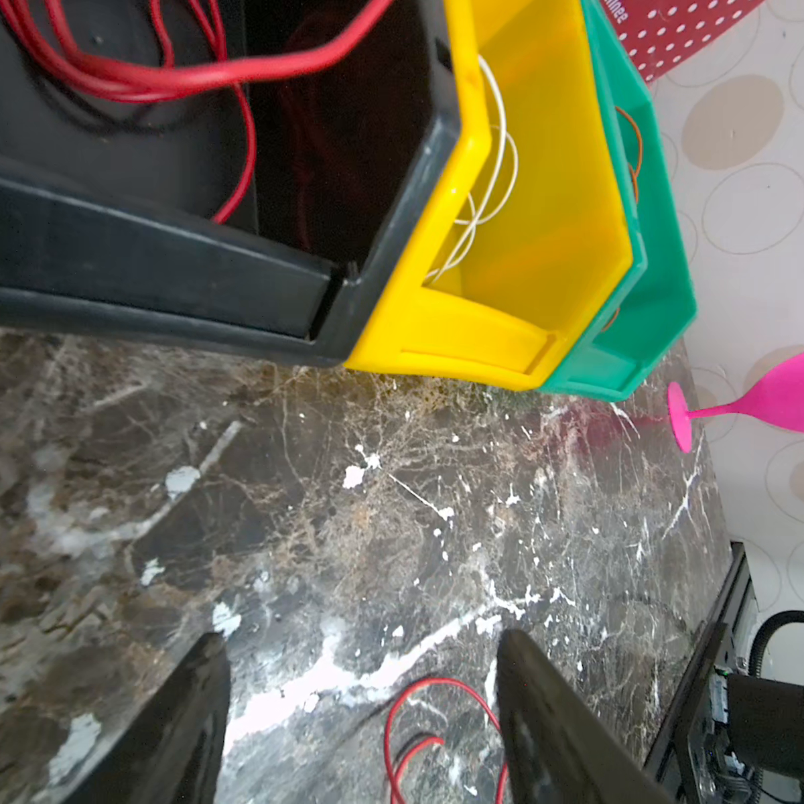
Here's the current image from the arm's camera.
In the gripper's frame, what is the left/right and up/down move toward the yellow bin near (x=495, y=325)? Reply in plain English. Aligning the claw with the yellow bin near (x=495, y=325) in the tool frame takes 0.050 m right and 0.035 m up.
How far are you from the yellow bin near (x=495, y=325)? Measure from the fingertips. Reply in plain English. Straight-line range from the fingertips to the yellow bin near (x=495, y=325): 0.119 m.
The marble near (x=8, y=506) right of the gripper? no
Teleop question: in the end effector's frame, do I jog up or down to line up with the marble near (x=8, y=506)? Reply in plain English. To aim directly at the marble near (x=8, y=506), the end effector must shift, in its own frame, up.
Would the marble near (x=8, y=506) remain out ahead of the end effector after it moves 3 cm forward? no
